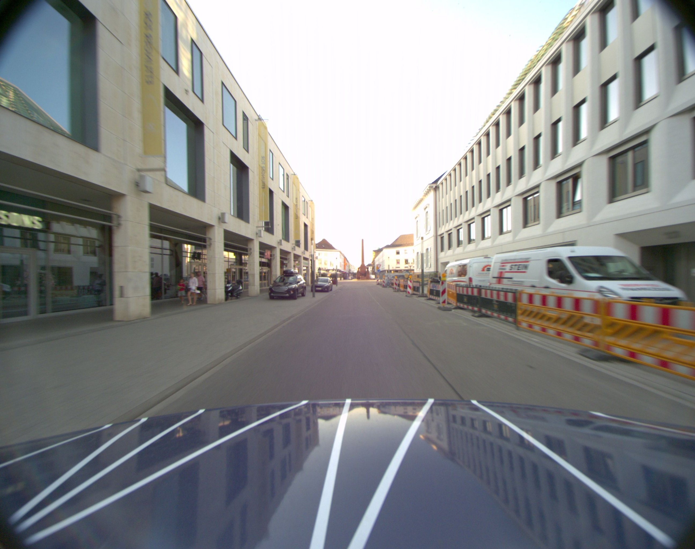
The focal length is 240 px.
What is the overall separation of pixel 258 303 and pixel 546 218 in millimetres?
16861

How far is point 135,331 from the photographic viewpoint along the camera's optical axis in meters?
7.42

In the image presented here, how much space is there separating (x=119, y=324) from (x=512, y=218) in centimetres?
2100

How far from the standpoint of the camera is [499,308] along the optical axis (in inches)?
287

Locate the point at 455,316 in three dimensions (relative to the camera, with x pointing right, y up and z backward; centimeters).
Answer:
(436, -160, -1001)

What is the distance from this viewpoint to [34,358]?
5032 mm

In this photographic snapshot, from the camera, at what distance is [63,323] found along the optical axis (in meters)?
8.33

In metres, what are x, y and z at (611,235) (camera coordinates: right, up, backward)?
(10.49, 1.67, -9.76)

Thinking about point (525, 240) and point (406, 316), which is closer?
point (406, 316)

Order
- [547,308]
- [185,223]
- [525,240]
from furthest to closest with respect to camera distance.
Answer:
[525,240]
[185,223]
[547,308]

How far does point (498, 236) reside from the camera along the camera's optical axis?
1805 centimetres

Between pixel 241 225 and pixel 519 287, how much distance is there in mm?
15571

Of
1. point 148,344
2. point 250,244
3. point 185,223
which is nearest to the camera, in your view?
point 148,344

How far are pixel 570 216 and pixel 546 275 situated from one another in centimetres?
705

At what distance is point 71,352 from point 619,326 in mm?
10781

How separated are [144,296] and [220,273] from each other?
4.89 meters

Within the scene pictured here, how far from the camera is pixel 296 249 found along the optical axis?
1114 inches

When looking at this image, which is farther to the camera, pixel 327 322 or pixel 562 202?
pixel 562 202

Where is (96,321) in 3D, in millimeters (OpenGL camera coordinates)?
(-9020, -1583, -8735)

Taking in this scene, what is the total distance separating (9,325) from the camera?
7.70m

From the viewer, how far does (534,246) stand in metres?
14.1

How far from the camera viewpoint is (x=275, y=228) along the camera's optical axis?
2272 cm

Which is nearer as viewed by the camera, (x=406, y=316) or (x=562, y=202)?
(x=406, y=316)
